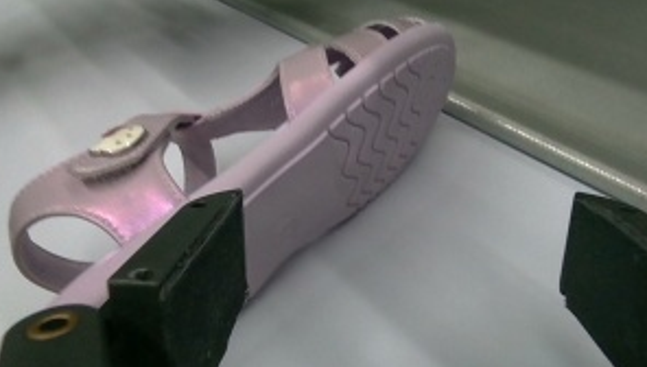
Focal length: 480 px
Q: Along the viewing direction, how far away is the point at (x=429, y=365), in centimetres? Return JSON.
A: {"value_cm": 15.0}
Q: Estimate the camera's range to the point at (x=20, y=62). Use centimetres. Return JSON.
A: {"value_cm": 33.5}
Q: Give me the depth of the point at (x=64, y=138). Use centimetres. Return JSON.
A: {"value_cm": 26.6}
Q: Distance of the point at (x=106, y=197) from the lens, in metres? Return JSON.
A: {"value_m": 0.142}
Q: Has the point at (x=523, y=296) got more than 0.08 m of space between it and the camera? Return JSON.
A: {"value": true}
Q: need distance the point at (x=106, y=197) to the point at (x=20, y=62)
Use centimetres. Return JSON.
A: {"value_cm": 25.4}
